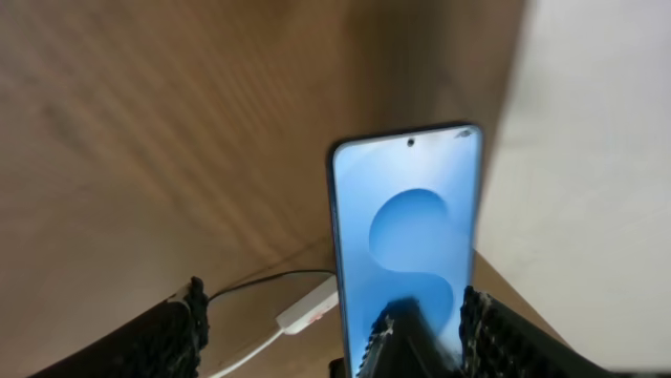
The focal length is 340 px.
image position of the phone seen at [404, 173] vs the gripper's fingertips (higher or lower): higher
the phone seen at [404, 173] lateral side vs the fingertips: right
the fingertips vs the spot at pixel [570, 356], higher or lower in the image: higher
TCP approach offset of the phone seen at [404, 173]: 0.072 m
